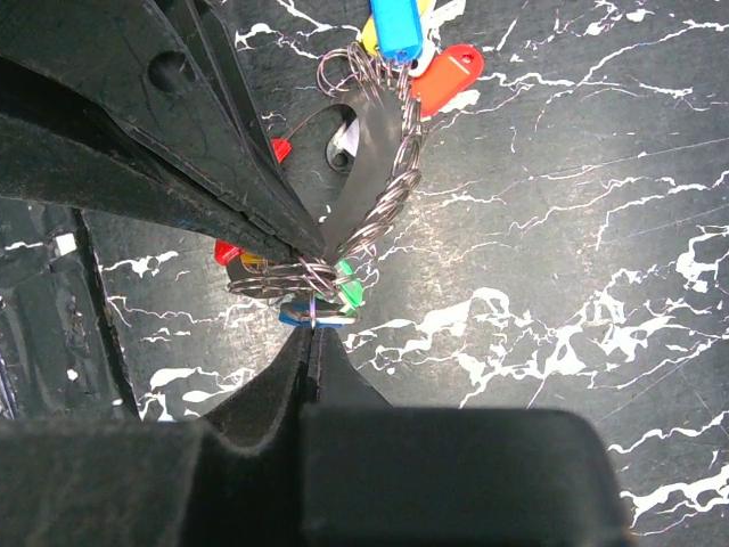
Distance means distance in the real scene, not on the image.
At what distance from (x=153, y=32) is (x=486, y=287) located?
0.22 m

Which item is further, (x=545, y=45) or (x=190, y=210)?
(x=545, y=45)

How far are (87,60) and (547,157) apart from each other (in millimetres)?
235

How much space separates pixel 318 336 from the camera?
13.0 centimetres

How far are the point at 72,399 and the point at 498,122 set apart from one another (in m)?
0.28

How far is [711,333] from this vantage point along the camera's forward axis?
0.28 metres

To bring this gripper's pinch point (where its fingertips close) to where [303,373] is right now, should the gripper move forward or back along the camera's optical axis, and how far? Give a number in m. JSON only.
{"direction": "back", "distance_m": 0.047}

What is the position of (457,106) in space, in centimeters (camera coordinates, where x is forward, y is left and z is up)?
(25.9, -4.8, 8.6)

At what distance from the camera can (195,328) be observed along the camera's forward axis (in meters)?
0.27

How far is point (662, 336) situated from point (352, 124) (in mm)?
205

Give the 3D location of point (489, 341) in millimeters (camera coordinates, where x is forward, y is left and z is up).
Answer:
(275, -68, -37)

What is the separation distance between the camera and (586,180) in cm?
26.6

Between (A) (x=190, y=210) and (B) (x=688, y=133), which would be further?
(B) (x=688, y=133)

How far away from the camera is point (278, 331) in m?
0.27

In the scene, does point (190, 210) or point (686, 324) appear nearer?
point (190, 210)

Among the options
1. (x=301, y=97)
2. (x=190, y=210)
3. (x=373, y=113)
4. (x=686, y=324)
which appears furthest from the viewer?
(x=686, y=324)

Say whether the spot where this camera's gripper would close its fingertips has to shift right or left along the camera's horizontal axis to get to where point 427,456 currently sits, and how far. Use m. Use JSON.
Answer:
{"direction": "right", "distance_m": 0.020}

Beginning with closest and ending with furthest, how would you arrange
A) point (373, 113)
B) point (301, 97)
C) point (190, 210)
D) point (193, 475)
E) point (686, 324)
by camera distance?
point (193, 475) → point (190, 210) → point (373, 113) → point (301, 97) → point (686, 324)

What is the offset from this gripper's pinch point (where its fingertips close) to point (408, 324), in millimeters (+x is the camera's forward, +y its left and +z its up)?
(124, -39, -9)

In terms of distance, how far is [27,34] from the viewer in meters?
0.07

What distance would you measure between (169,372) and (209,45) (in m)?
0.20

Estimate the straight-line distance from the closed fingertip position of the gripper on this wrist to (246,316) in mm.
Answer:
130

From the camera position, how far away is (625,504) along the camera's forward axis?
0.29 metres

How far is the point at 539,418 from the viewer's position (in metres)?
0.03

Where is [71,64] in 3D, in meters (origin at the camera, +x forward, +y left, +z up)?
(0.075, 0.046, 0.033)

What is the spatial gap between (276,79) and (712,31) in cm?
22.4

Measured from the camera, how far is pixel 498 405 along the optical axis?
0.28 meters
